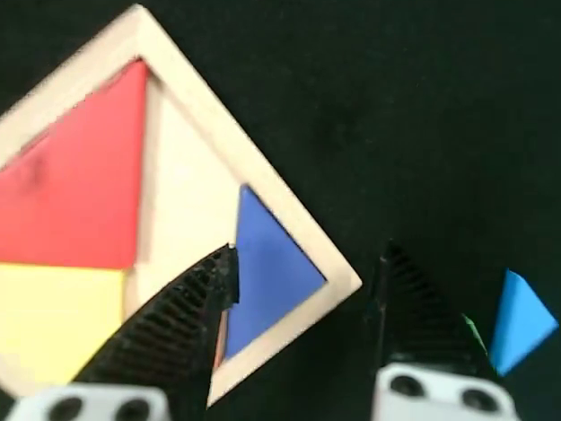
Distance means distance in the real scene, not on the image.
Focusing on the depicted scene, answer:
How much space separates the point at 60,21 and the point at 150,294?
9.9 centimetres

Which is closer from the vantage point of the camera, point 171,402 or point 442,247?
point 171,402

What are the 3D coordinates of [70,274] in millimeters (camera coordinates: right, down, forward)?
(-74, 22, 143)

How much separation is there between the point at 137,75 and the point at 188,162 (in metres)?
0.03

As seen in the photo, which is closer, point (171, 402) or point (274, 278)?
point (171, 402)

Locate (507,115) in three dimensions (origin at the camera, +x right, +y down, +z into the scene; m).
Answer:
(0.093, -0.039, 0.170)

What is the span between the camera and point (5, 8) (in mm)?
127

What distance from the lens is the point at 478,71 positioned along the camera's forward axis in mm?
163

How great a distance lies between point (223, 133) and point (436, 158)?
87mm

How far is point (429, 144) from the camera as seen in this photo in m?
0.17

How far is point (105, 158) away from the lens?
13.6 cm

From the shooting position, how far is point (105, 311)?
149 mm

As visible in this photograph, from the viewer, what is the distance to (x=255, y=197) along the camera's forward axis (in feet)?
0.50

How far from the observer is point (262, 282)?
0.16 meters

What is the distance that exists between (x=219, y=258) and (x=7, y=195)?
7.5cm

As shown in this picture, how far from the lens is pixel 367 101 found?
0.16 meters

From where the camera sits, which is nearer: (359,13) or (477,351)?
(477,351)
